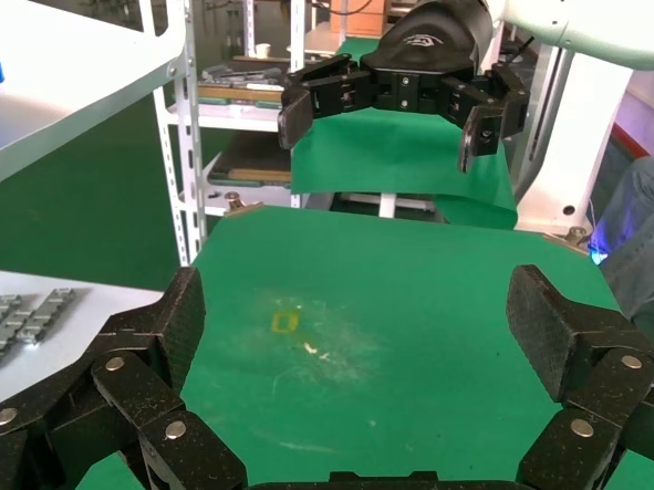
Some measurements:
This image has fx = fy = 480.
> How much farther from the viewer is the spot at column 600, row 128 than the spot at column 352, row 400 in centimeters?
around 149.8 cm
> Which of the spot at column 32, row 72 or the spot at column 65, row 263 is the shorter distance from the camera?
the spot at column 32, row 72
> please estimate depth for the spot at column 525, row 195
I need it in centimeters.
around 212.3 cm
